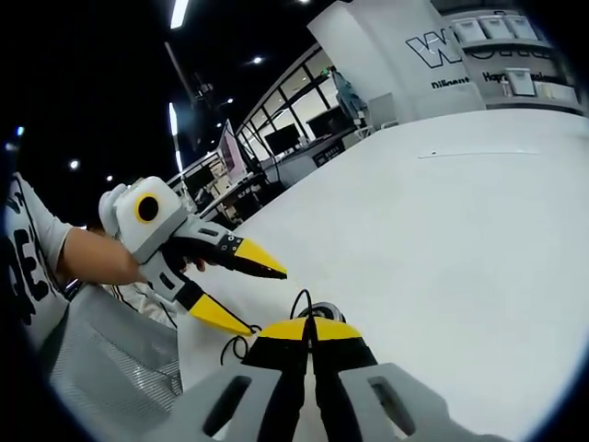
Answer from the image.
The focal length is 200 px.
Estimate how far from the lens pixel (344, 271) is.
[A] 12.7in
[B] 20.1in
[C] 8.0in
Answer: [C] 8.0in
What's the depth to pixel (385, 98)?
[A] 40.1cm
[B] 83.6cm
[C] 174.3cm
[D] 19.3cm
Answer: [C] 174.3cm
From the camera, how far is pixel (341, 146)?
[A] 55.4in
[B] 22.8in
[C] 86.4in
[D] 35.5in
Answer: [C] 86.4in
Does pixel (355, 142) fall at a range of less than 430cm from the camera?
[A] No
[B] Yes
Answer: [B] Yes
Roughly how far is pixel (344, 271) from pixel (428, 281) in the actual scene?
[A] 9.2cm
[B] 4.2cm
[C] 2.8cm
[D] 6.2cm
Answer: [A] 9.2cm
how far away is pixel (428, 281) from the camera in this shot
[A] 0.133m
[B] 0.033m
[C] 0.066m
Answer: [A] 0.133m
